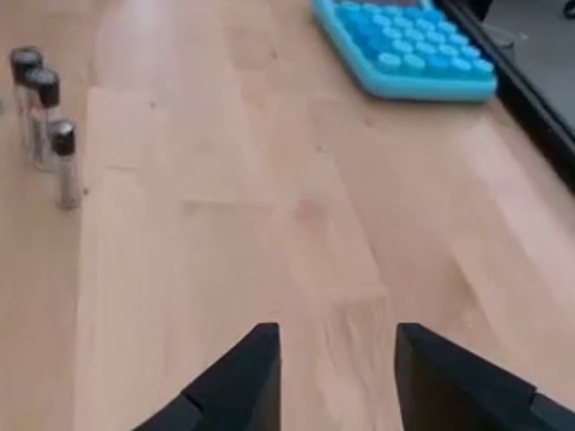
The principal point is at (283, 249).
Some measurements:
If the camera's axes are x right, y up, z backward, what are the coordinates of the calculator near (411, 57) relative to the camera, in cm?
(8.7, 13.3, -38.3)
